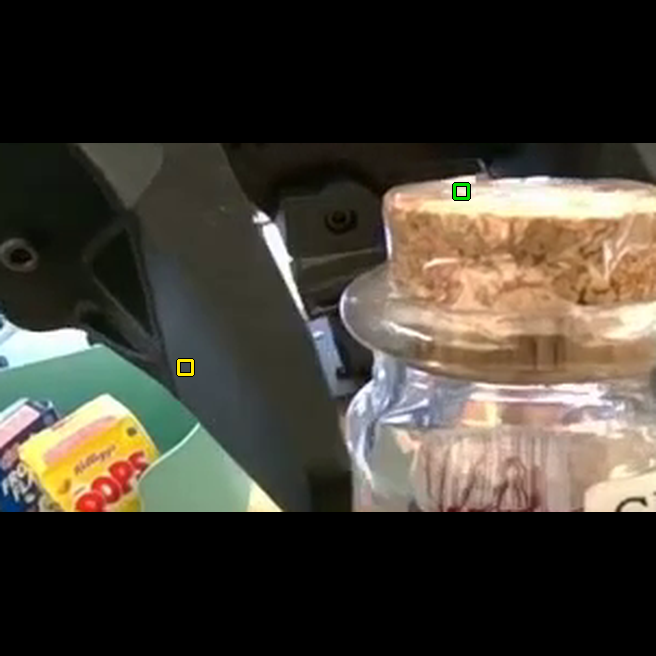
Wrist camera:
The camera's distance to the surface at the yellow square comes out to 0.083 m.
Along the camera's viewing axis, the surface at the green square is 0.072 m out.
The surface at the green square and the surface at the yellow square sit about 0.037 m from each other.
